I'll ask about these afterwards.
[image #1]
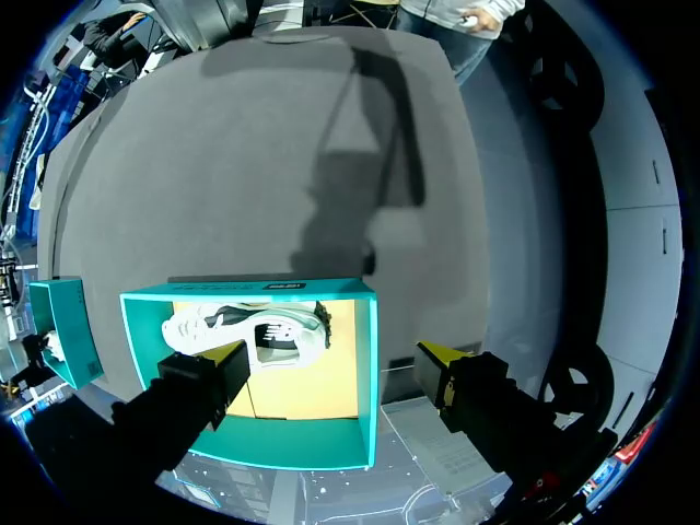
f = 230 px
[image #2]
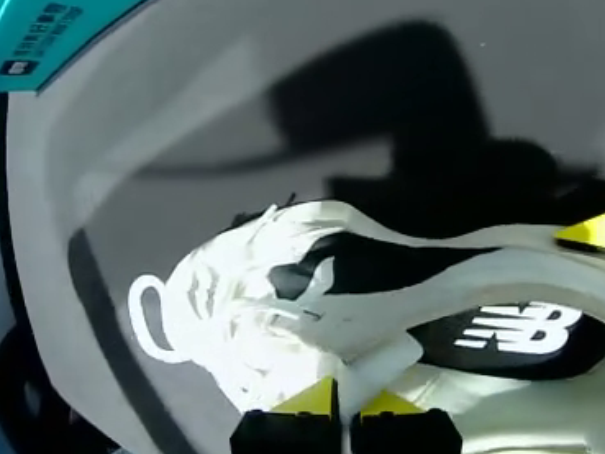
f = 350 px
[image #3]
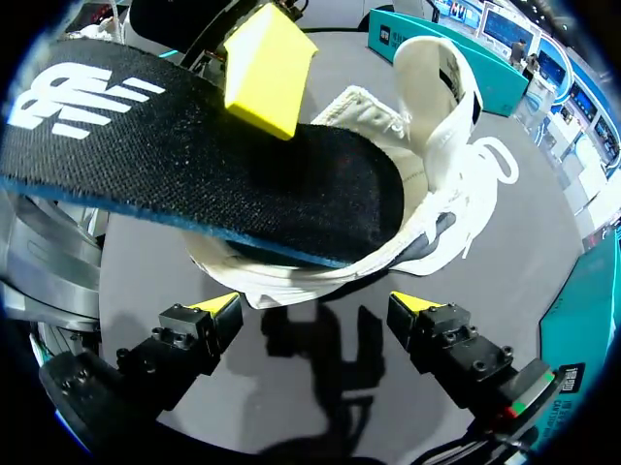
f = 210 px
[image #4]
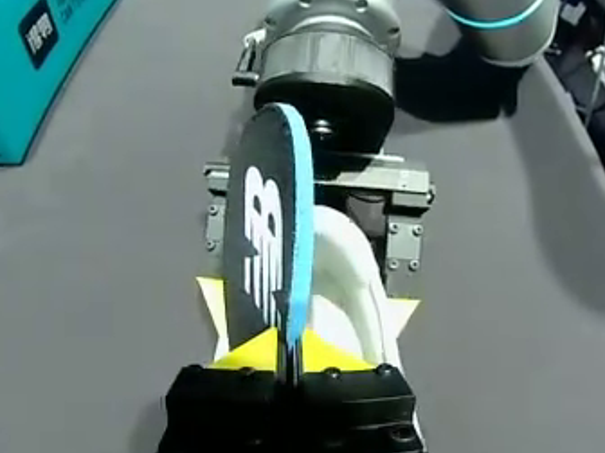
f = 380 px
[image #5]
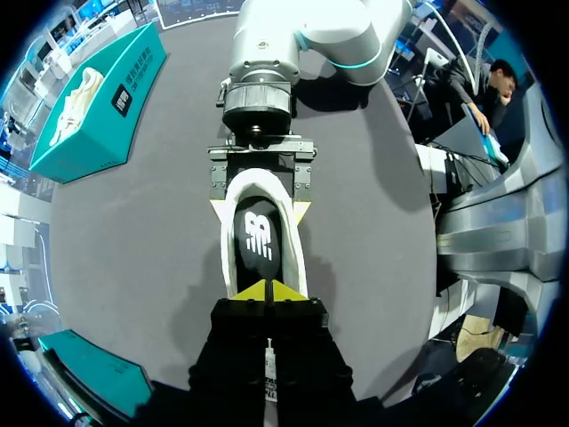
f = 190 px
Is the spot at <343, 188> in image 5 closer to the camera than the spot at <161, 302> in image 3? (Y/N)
N
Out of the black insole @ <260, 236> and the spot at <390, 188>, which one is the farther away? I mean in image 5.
the spot at <390, 188>
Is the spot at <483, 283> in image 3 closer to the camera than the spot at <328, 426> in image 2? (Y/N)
N
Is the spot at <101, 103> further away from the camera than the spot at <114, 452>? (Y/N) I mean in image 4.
Y
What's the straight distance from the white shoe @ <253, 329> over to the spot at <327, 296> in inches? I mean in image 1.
4.6 in
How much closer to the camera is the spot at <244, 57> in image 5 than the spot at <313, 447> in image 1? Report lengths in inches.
5.6 in
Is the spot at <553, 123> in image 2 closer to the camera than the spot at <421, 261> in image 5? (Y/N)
Y
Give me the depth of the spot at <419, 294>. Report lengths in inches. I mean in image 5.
10.5 in
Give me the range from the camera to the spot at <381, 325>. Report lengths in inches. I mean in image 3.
6.1 in
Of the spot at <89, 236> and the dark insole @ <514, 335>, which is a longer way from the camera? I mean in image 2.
the spot at <89, 236>
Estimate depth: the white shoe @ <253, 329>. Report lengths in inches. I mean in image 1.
10.9 in
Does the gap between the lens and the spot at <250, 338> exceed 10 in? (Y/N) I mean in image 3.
N
